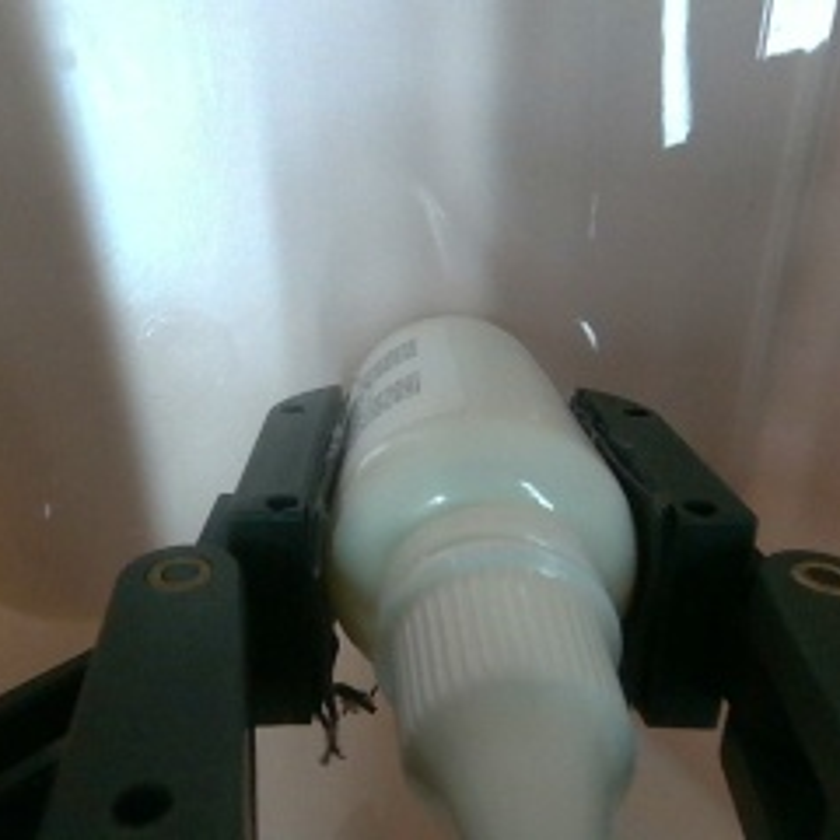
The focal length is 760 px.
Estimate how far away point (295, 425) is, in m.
0.093
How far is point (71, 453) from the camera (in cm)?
12.8
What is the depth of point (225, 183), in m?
0.108
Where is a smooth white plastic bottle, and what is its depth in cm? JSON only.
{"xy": [481, 551], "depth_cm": 6.9}
